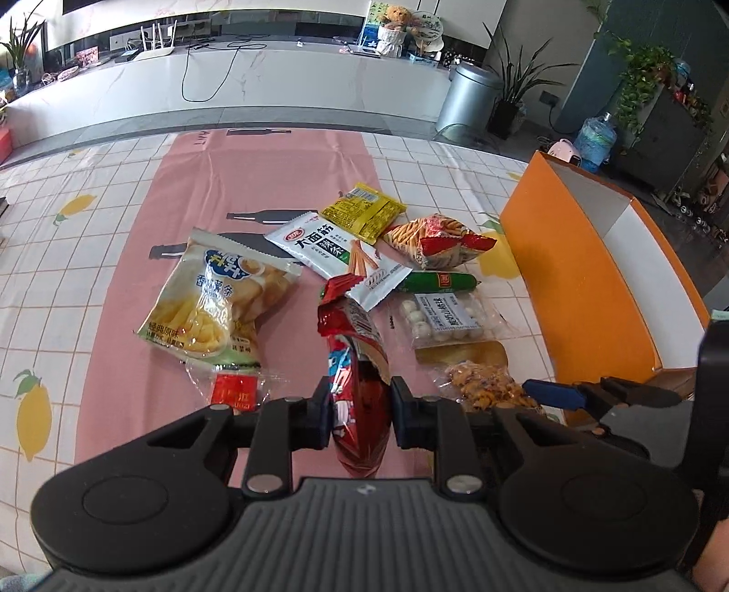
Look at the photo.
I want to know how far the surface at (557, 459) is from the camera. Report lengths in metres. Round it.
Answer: 0.06
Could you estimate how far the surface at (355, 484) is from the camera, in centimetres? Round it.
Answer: 6
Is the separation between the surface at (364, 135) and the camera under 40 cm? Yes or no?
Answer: No
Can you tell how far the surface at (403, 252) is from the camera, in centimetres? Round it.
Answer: 34
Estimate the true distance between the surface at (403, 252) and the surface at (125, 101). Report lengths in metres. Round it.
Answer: 1.76
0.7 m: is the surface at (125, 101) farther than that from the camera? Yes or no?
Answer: Yes
